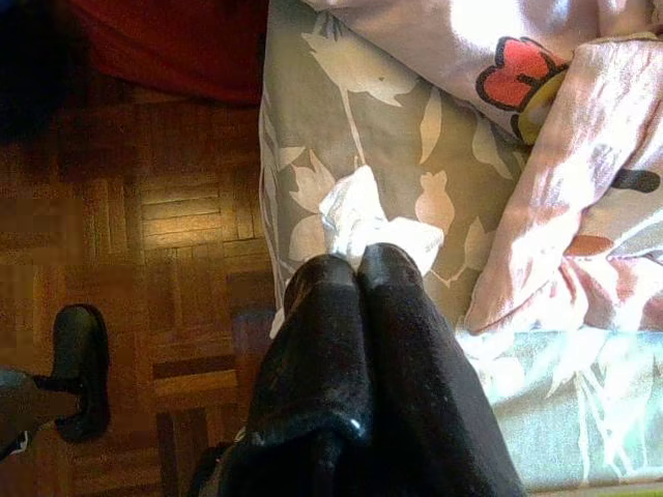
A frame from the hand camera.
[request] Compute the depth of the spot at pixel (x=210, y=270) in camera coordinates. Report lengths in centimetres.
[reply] about 67.7 cm
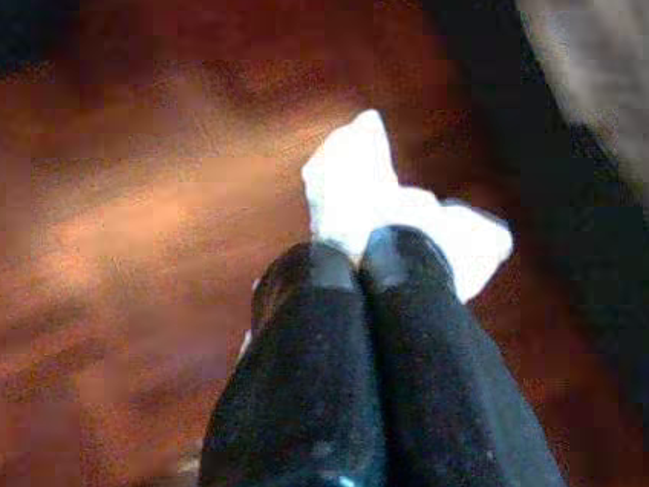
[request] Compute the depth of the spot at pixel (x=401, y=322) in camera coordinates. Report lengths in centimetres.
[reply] about 6.7 cm
